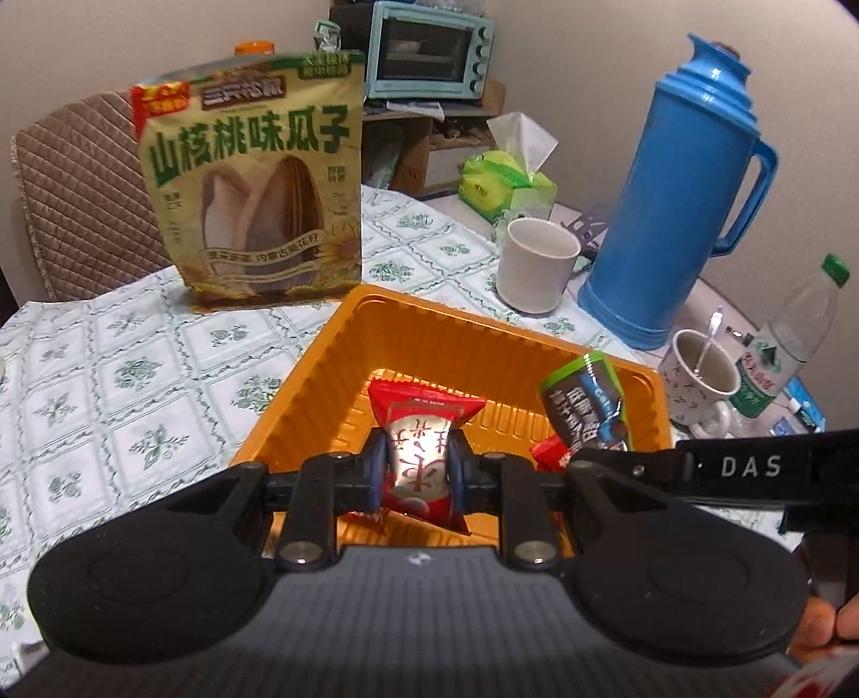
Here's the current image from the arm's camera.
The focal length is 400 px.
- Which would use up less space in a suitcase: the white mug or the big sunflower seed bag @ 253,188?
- The white mug
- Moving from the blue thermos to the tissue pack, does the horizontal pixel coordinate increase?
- No
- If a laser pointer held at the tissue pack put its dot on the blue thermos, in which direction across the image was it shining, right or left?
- Right
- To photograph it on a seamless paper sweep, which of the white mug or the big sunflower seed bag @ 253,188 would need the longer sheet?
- The big sunflower seed bag
